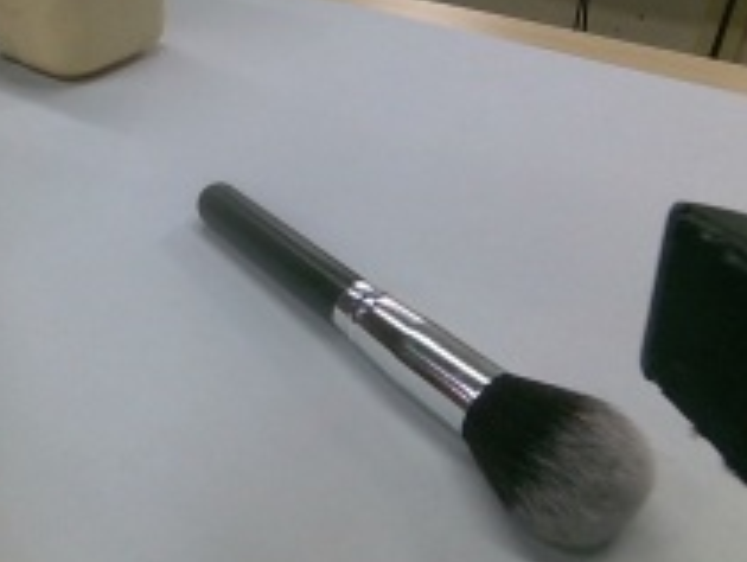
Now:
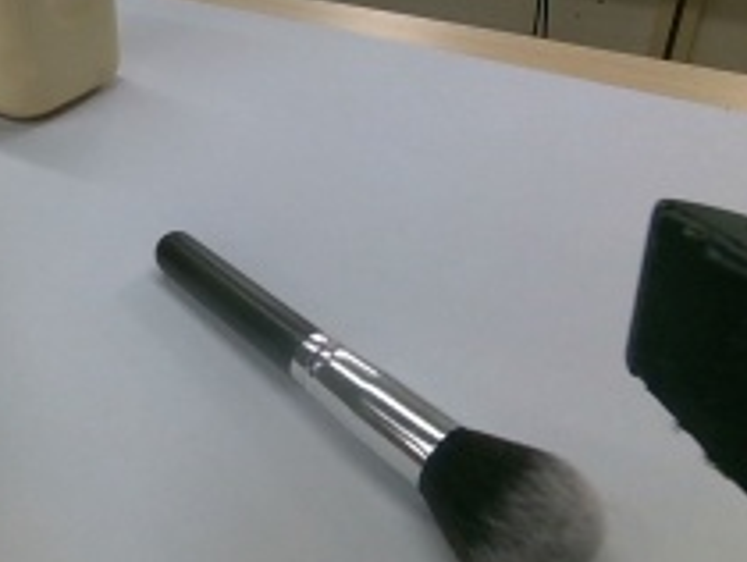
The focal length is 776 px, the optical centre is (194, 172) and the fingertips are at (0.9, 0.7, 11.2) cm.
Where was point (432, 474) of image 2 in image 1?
[476, 418]
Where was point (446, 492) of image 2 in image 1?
[491, 434]
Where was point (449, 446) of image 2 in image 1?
[496, 391]
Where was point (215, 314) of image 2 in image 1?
[255, 263]
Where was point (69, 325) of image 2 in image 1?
[109, 267]
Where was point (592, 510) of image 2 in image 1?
[643, 453]
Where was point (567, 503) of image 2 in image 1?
[618, 444]
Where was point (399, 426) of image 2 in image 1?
[445, 372]
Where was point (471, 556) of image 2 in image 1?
[517, 496]
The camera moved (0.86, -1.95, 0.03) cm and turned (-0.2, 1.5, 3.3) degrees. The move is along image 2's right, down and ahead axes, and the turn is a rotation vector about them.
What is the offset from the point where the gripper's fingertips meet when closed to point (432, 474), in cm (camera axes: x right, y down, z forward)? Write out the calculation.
Match in image 1: (476, 418)
Lens distortion: small
Without the rotation = (476, 418) rotated by (0.2, -1.5, -3.3) degrees = (466, 397)
Parallax in y = 397 - 474 = -77 px
Pixels from centre = 397 - 172 = 225 px
Depth = (focal length * move down - pixels from centre * move ahead) / parallax = (776 * (-1.95) - 225 * 0.03) / (-77) = (-1513.2 - 6.75) / (-77) = -1519.95 / (-77) = 19.7 cm
Right of the camera = (x - centre x) * depth / focal length = (432 - 194) * 19.7 / 776 = 6.0 cm
Down from the camera = (y - centre y) * depth / focal length = (474 - 172) * 19.7 / 776 = 7.7 cm
From the fingertips = (right, down, depth) - fingertips = (6.0, 7.7, 19.7) - (0.9, 0.7, 11.2) = (5.1, 7.0, 8.5) cm
Is that point where the fingertips would close? no
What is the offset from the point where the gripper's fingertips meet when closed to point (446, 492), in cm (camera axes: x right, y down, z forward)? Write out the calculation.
Match in image 1: (491, 434)
Lens distortion: small
Without the rotation = (491, 434) rotated by (0.2, -1.5, -3.3) degrees = (482, 412)
Parallax in y = 412 - 492 = -80 px
Pixels from centre = 412 - 172 = 240 px
Depth = (focal length * move down - pixels from centre * move ahead) / parallax = (776 * (-1.95) - 240 * 0.03) / (-80) = (-1513.2 - 7.2) / (-80) = -1520.4 / (-80) = 19.0 cm
Right of the camera = (x - centre x) * depth / focal length = (446 - 194) * 19.0 / 776 = 6.2 cm
Down from the camera = (y - centre y) * depth / focal length = (492 - 172) * 19.0 / 776 = 7.8 cm
From the fingertips = (right, down, depth) - fingertips = (6.2, 7.8, 19.0) - (0.9, 0.7, 11.2) = (5.3, 7.1, 7.8) cm
Is that point where the fingertips would close? no
